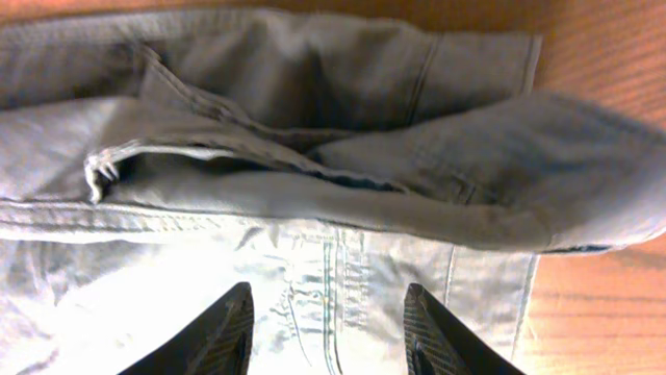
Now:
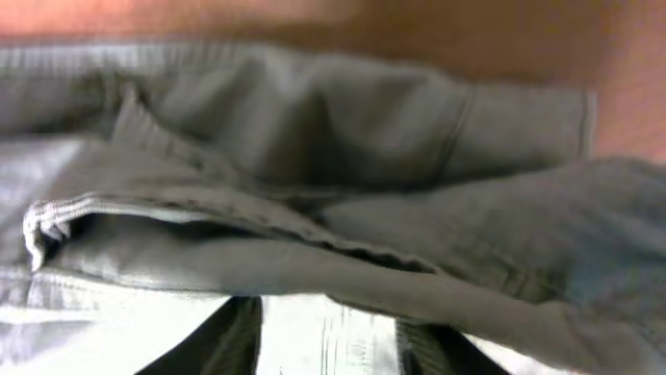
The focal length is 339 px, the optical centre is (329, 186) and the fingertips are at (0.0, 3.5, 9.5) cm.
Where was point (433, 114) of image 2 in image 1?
[404, 59]
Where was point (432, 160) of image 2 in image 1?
[406, 101]
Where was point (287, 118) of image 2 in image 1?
[287, 70]
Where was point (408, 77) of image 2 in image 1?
[384, 29]
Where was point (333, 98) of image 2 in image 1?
[324, 51]
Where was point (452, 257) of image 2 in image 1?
[419, 178]
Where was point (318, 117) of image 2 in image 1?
[313, 68]
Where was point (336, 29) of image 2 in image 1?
out of view
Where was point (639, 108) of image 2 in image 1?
[585, 48]
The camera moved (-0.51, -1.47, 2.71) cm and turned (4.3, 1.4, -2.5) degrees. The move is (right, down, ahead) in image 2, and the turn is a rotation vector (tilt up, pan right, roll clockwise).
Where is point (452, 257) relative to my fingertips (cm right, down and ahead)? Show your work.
In image 1: (419, 178)
Lens distortion: small
Corrected for the turn = (419, 178) rotated by (-4.3, -1.4, 2.5) degrees = (410, 207)
Parallax in y = 207 − 257 = -50 px
Pixels from centre = 207 − 186 = 21 px
Depth = (focal length × move down − pixels from centre × move ahead) ÷ parallax = (339 × (-1.47) − 21 × 2.71) ÷ (-50) = (-498.33 − 56.91) ÷ (-50) = -555.24 ÷ (-50) = 11.1 cm
Right of the camera = (x − centre x) × depth ÷ focal length = (452 − 329) × 11.1 ÷ 339 = 4.0 cm
Down from the camera = (y − centre y) × depth ÷ focal length = (257 − 186) × 11.1 ÷ 339 = 2.3 cm
From the fingertips = (right, down, depth) − fingertips = (4.0, 2.3, 11.1) − (0.0, 3.5, 9.5) = (4.0, -1.2, 1.6) cm
Between the fingers? no
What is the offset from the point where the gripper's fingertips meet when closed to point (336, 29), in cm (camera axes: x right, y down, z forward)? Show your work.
In image 1: out of view, so can't triangulate
Estimated depth ≈ 12.8 cm
Right of the camera = (x − centre x) × depth ÷ focal length = (336 − 329) × 12.8 ÷ 339 = 0.3 cm
Down from the camera = (y − centre y) × depth ÷ focal length = (29 − 186) × 12.8 ÷ 339 = -5.9 cm
From the fingertips = (right, down, depth) − fingertips = (0.3, -5.9, 12.8) − (0.0, 3.5, 9.5) = (0.3, -9.4, 3.3) cm
Between the fingers? no
